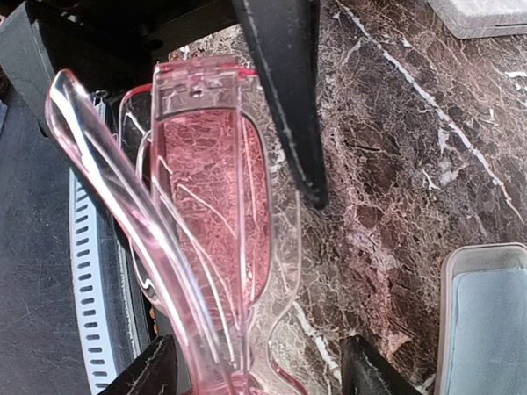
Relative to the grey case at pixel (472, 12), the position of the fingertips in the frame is lower.
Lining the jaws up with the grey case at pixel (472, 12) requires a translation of 17.8 cm to the right and 15.4 cm up.
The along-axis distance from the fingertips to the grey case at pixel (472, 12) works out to 16.2 cm.
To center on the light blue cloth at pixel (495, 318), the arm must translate right.
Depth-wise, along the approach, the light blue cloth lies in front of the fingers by 3.4 cm.
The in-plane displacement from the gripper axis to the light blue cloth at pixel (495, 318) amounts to 15.4 cm to the right and 4.4 cm down.
